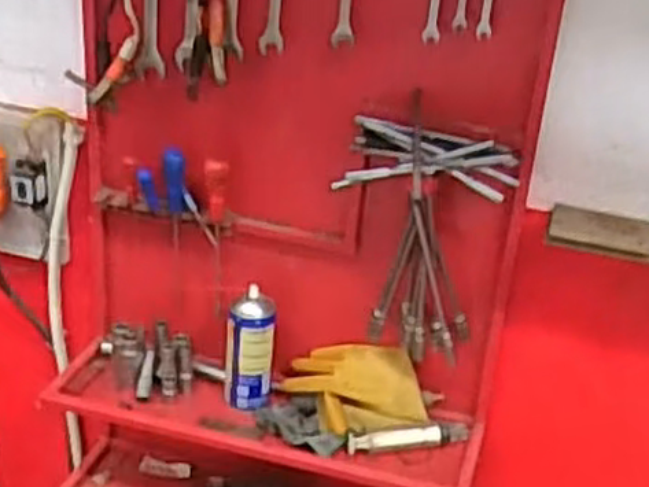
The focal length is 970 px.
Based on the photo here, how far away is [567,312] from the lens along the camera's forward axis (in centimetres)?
125.7

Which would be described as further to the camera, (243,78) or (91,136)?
(91,136)

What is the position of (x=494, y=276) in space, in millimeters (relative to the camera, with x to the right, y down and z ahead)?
(222, 43, 1250)

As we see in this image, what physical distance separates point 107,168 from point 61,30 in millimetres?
186

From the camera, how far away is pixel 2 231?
1385 mm

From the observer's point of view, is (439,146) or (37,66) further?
(37,66)

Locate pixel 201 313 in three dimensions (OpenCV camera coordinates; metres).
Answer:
(-0.175, 0.100, 1.400)

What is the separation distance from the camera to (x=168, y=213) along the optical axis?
51.76 inches

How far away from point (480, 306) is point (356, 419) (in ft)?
0.741

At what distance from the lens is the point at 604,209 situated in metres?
1.169

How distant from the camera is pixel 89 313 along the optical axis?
1.447 m

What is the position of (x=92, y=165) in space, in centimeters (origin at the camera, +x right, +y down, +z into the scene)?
(-31.0, -10.5, 133.4)

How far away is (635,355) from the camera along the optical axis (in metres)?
1.279

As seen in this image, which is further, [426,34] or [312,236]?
[312,236]

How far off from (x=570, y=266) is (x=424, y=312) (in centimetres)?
19.5

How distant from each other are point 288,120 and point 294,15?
0.127 meters

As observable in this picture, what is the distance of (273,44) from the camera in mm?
1163

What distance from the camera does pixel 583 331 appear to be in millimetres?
1274

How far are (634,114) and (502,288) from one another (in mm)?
281

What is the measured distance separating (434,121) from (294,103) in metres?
0.172

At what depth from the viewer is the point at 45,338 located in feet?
4.815
